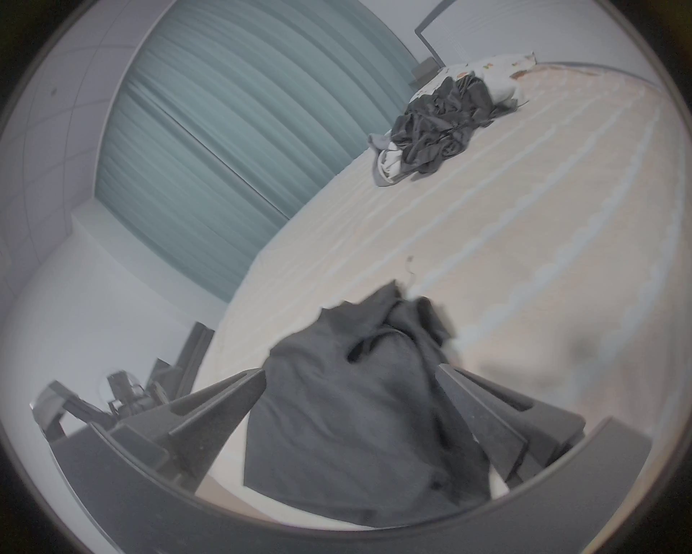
I want to know how far the spot at pixel (274, 174) is from the camera.
1.39 m from the camera.
Farther one, the spot at pixel (193, 214) or the spot at pixel (183, 182)?
I think the spot at pixel (193, 214).
Distance between the spot at pixel (187, 274) and the spot at pixel (208, 313) please
approx 0.59 m
Which of the spot at pixel (278, 114) and the spot at pixel (208, 313) is at the greater distance from the camera?
It would be the spot at pixel (208, 313).
